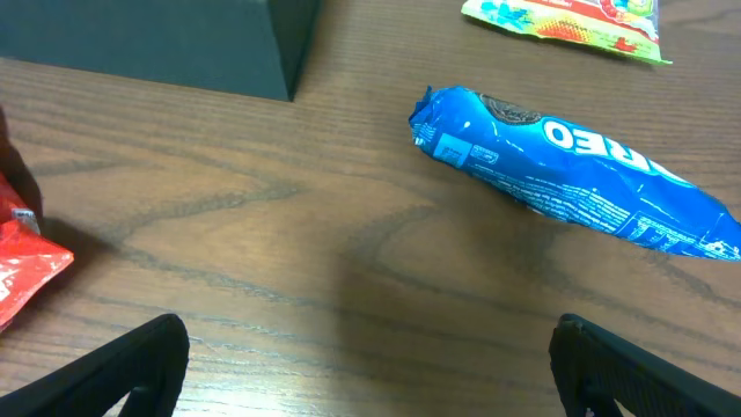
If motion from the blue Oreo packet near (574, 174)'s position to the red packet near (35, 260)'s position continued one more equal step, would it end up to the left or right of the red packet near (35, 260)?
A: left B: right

A

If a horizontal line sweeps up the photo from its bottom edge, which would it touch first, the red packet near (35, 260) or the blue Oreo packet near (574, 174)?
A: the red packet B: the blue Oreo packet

A

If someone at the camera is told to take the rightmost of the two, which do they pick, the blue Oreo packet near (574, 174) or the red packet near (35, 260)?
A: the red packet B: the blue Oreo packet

B

